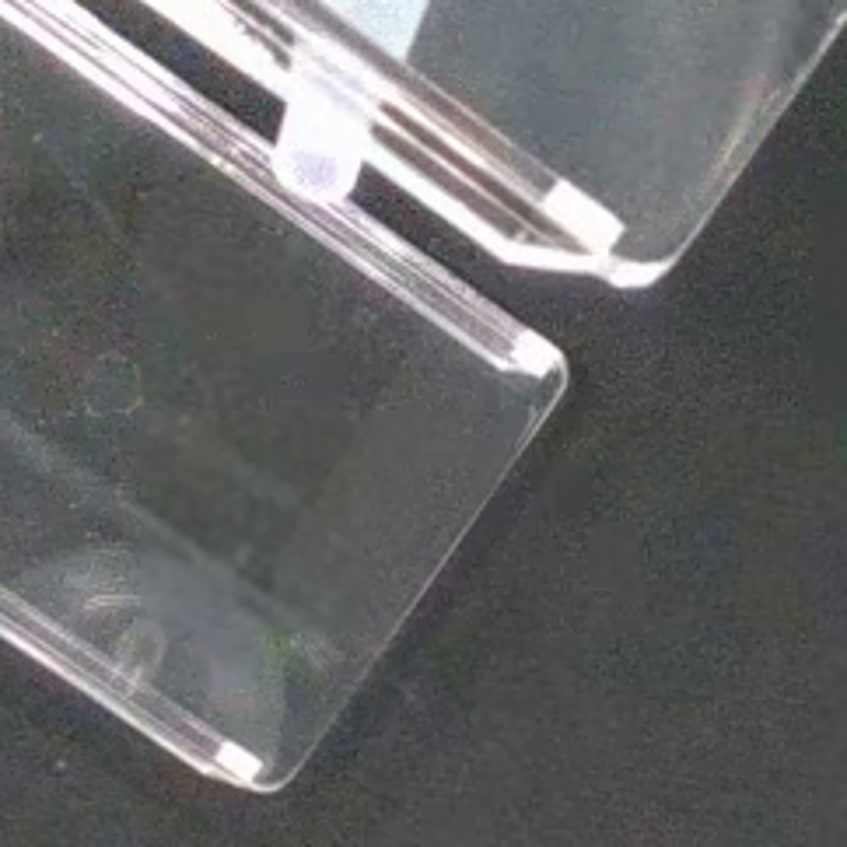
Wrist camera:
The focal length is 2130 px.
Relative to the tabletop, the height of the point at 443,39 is 7 inches.
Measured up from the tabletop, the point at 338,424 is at 0 inches.
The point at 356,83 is 7 inches above the tabletop.
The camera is 14 inches above the tabletop.
